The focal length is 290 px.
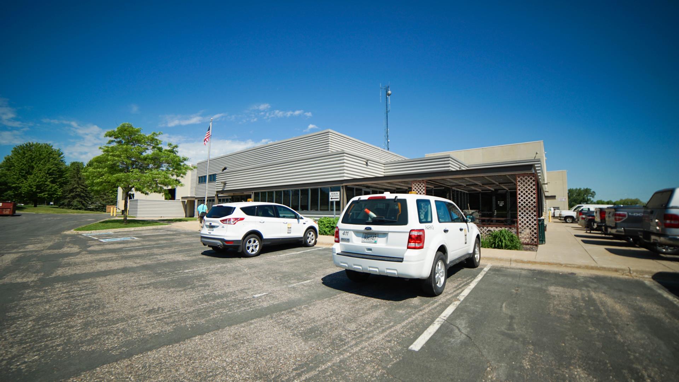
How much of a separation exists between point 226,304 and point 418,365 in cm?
328

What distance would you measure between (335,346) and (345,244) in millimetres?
2410

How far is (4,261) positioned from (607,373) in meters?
13.5

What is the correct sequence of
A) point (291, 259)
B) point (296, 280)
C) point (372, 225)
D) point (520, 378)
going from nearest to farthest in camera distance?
1. point (520, 378)
2. point (372, 225)
3. point (296, 280)
4. point (291, 259)

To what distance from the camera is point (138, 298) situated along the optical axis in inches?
203

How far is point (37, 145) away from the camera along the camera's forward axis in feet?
205

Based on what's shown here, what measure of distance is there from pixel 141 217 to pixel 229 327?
43552 mm

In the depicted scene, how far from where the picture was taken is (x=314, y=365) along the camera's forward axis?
116 inches

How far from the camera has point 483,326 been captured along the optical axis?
3928 millimetres

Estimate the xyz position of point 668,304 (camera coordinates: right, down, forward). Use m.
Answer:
(5.35, 1.85, 4.78)

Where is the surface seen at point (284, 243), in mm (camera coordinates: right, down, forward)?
(-2057, 1990, 11047)

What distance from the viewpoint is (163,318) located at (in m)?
4.25

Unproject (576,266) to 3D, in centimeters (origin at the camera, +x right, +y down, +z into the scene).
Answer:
(623, 199, 770)

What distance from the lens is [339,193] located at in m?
15.0

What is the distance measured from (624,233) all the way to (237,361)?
45.4ft

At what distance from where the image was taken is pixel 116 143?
2758 cm

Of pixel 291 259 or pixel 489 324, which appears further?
pixel 291 259

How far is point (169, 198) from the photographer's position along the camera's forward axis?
44750 millimetres

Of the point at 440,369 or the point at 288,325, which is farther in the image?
the point at 288,325

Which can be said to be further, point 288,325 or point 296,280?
point 296,280

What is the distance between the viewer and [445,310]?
457 centimetres

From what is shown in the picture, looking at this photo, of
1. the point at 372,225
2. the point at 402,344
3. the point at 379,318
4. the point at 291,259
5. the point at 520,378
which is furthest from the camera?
the point at 291,259

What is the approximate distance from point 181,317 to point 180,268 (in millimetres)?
3935
